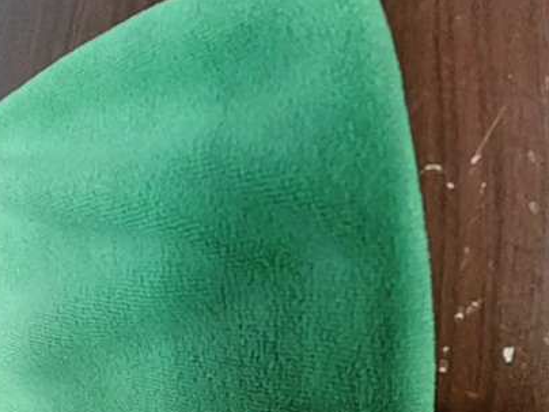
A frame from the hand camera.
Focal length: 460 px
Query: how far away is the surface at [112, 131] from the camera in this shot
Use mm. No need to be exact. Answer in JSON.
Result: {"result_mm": 126}
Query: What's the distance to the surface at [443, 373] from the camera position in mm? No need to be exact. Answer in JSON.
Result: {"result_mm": 91}
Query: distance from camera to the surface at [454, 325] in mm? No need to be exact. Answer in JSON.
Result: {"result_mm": 91}
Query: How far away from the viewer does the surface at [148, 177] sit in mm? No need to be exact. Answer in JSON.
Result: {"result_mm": 116}
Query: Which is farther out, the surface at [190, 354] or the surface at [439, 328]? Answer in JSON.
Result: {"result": "surface at [190, 354]"}
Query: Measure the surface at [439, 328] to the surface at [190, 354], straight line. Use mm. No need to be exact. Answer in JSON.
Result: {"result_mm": 62}
